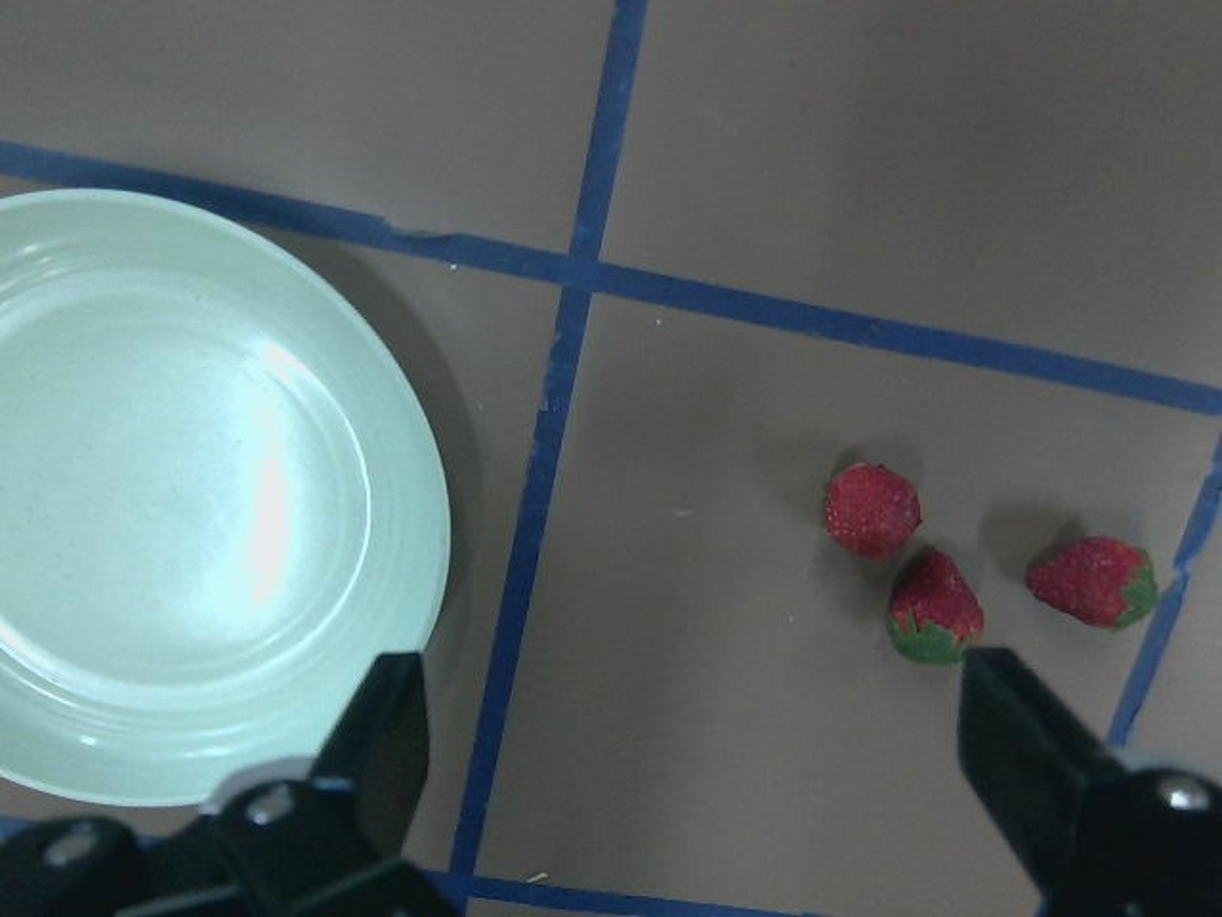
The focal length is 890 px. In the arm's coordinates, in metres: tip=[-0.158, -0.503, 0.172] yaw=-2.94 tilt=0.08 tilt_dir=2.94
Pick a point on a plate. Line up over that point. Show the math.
Plate: pixel (226, 507)
Where the gripper would land: (636, 468)
Gap right in the image ≈ -0.133 m
Gap up in the image ≈ -0.006 m
Image right, in the arm's axes = (cos(yaw), sin(yaw)) = (cos(-2.94), sin(-2.94)) = (-0.980, -0.200)
Image up, in the arm's axes = (-sin(yaw), cos(yaw)) = (0.200, -0.980)
Move = gap right × image right + gap up × image up = -0.133 × (-0.980, -0.200) + (-0.006) × (0.200, -0.980) = (0.129, 0.032) m
Target = tip + move = (-0.158, -0.503) + (0.129, 0.032) = (-0.029, -0.471) m
Length of the move = √(0.129² + 0.032²) = 0.133 m
Already lined up (within 0.02 m)? 0.133 ≥ 0.02, so no
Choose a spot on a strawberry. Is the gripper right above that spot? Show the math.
Strawberry: pixel (1100, 581)
Where the gripper would land: (636, 468)
Gap right in the image ≈ 0.153 m
Gap up in the image ≈ -0.039 m
Image right, in the arm's axes = (cos(yaw), sin(yaw)) = (cos(-2.94), sin(-2.94)) = (-0.980, -0.200)
Image up, in the arm's axes = (-sin(yaw), cos(yaw)) = (0.200, -0.980)
Move = gap right × image right + gap up × image up = 0.153 × (-0.980, -0.200) + (-0.039) × (0.200, -0.980) = (-0.158, 0.008) m
Target = tip + move = (-0.158, -0.503) + (-0.158, 0.008) = (-0.316, -0.495) m
Length of the move = √((-0.158)² + 0.008²) = 0.158 m
Lined up (within 0.02 m)? 0.158 ≥ 0.02, so no
